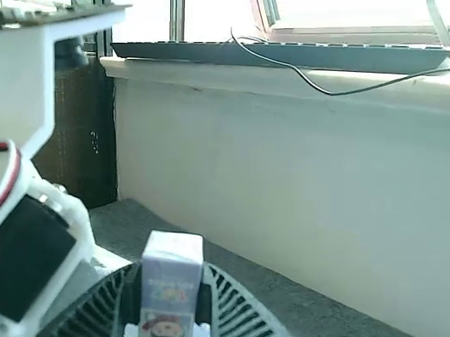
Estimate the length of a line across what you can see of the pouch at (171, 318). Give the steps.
Physical size ≈ 1.7 cm
Edge pixels: (140, 317), (194, 320)
Size in the image = √((194 − 140)² + (320 − 317)²) = 54 px
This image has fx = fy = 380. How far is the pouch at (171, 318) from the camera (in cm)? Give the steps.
Depth = focal length × physical size / size in the image = 380 × 1.7 / 54 = 12.0 cm
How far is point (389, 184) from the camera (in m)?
0.408
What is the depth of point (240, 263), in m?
0.554
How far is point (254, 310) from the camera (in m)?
0.101
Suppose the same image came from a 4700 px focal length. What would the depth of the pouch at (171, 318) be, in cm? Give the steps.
Depth = focal length × physical size / size in the image = 4700 × 1.7 / 54 = 148.0 cm
